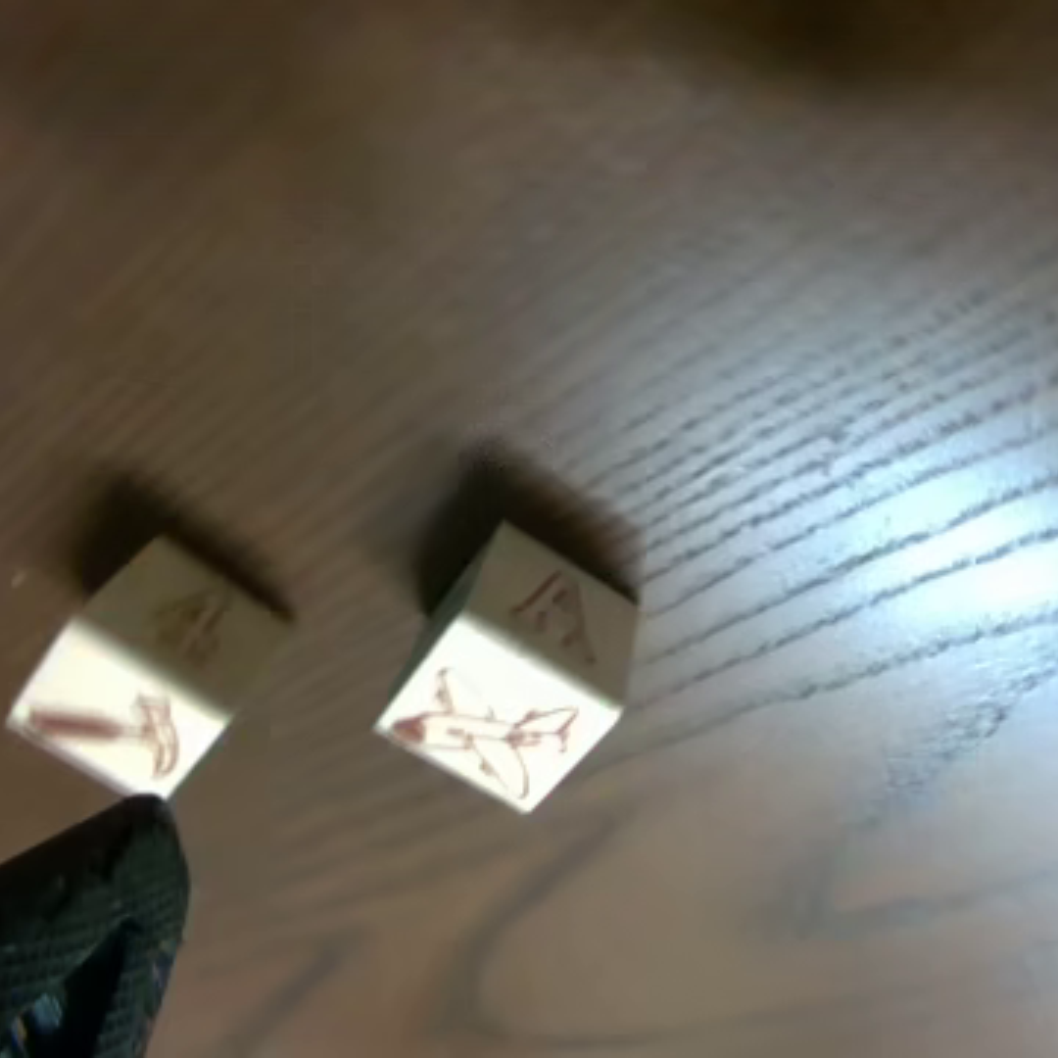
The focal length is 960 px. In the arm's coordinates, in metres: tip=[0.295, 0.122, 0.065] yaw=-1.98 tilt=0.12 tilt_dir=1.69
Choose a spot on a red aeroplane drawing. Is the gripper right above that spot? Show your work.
Red aeroplane drawing: at (459, 730)
Where the gripper would land: (686, 520)
Error right in the image ~ -0.034 m
Error up in the image ~ -0.025 m
Image right, in the arm's axes = (cos(yaw), sin(yaw)) = (cos(-1.98), sin(-1.98)) = (-0.398, -0.917)
Image up, in the arm's axes = (-sin(yaw), cos(yaw)) = (0.917, -0.398)
Move = error right * image right + error up * image up = -0.034 * (-0.398, -0.917) + (-0.025) * (0.917, -0.398) = (-0.009, 0.041) m
Goal = tip + move = (0.295, 0.122) + (-0.009, 0.041) = (0.286, 0.163) m
Length of the move = sqrt((-0.009)**2 + 0.041**2) = 0.042 m
Lined up (within 0.02 m)? 0.042 >= 0.02, so no
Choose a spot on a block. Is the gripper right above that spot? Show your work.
Block: at (512, 686)
Where the gripper would land: (686, 520)
Error right in the image ~ -0.024 m
Error up in the image ~ -0.015 m
Image right, in the arm's axes = (cos(yaw), sin(yaw)) = (cos(-1.98), sin(-1.98)) = (-0.398, -0.917)
Image up, in the arm's axes = (-sin(yaw), cos(yaw)) = (0.917, -0.398)
Move = error right * image right + error up * image up = -0.024 * (-0.398, -0.917) + (-0.015) * (0.917, -0.398) = (-0.004, 0.028) m
Goal = tip + move = (0.295, 0.122) + (-0.004, 0.028) = (0.291, 0.150) m
Length of the move = sqrt((-0.004)**2 + 0.028**2) = 0.028 m
Lined up (within 0.02 m)? 0.028 >= 0.02, so no
